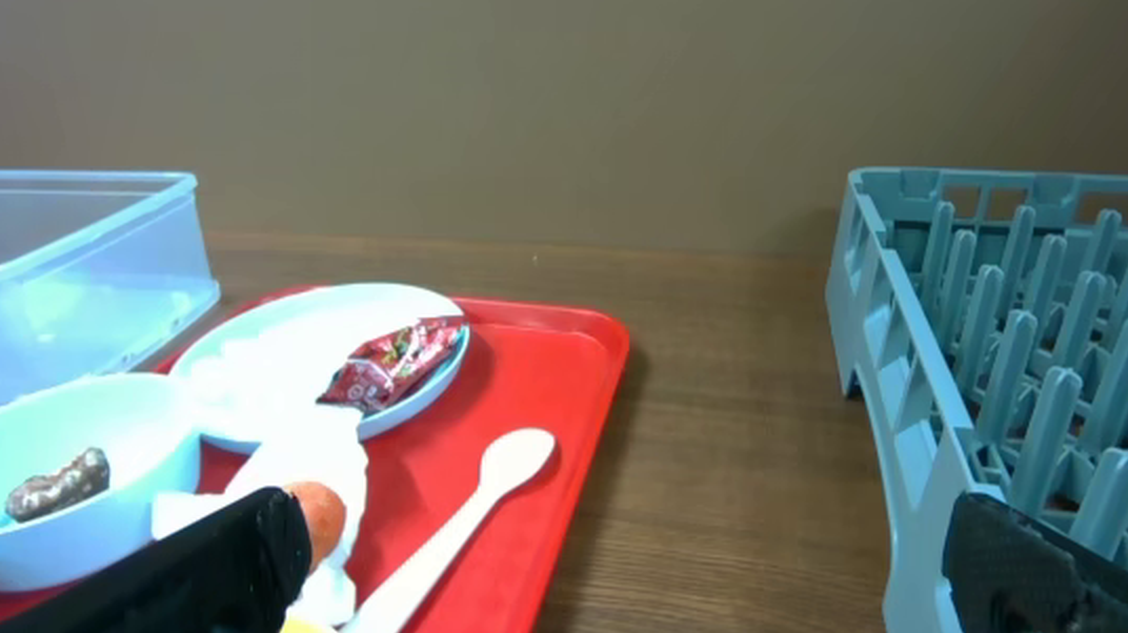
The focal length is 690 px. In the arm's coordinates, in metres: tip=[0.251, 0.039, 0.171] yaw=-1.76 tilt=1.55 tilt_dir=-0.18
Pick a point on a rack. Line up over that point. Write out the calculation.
Rack: pixel (910, 396)
Spot straight below the gripper: below the picture
Gap right in the picture ~ 0.121 m
Gap up in the picture ~ 0.174 m
Picture right, in the arm's axes = (cos(yaw), sin(yaw)) = (cos(-1.76), sin(-1.76)) = (-0.188, -0.982)
Picture up, in the arm's axes = (-sin(yaw), cos(yaw)) = (0.982, -0.188)
Move = gap right * picture right + gap up * picture up = 0.121 * (-0.188, -0.982) + 0.174 * (0.982, -0.188) = (0.148, -0.152) m
Goal = tip + move = (0.251, 0.039) + (0.148, -0.152) = (0.399, -0.113) m
Length of the move = sqrt(0.148**2 + (-0.152)**2) = 0.212 m
Lined up before the move (within 0.02 m)? 0.212 >= 0.02, so no
